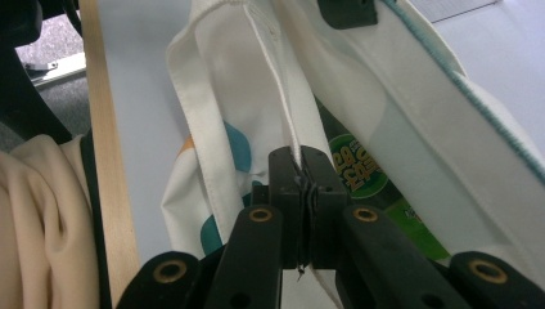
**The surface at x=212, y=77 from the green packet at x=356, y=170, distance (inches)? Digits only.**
4.9

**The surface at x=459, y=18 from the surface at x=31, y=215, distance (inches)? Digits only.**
19.1

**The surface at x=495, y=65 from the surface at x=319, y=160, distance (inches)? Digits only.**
10.3

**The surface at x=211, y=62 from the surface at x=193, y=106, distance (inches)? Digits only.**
1.4

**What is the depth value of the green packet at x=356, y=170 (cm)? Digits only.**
20.4

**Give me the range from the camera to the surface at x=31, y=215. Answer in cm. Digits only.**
29.1

